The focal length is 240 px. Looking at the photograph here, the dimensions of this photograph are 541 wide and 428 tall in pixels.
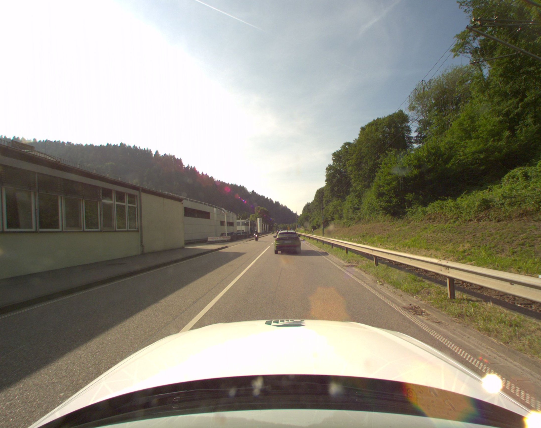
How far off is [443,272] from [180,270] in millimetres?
8818

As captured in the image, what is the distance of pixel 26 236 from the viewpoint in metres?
8.79

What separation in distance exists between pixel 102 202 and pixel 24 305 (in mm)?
8177

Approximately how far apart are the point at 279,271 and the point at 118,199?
11666 mm

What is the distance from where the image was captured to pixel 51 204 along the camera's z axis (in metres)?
12.3

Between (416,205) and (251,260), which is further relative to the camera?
(416,205)

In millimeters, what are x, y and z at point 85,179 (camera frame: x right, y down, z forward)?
(-8212, -1459, 11273)

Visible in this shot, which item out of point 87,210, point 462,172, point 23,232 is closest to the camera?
point 23,232

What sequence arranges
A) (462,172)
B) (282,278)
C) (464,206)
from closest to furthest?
(282,278) < (464,206) < (462,172)

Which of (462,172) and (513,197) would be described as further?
(462,172)

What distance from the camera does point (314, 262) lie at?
11022mm

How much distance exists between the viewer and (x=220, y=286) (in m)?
6.68

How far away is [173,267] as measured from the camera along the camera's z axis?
35.2ft

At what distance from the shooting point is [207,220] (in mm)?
48852

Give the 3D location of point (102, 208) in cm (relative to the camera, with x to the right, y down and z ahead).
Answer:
(-826, -24, 1238)

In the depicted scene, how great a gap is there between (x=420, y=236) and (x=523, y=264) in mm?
10516

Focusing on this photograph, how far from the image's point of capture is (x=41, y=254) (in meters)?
9.22

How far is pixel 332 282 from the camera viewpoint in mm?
6815

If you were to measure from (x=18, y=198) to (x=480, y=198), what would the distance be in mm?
28698

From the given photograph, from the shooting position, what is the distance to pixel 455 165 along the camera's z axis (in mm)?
28721

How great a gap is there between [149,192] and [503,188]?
26688 mm

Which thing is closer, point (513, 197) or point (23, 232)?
point (23, 232)

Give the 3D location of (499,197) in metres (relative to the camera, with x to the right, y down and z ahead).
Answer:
(15.42, -1.08, 15.58)
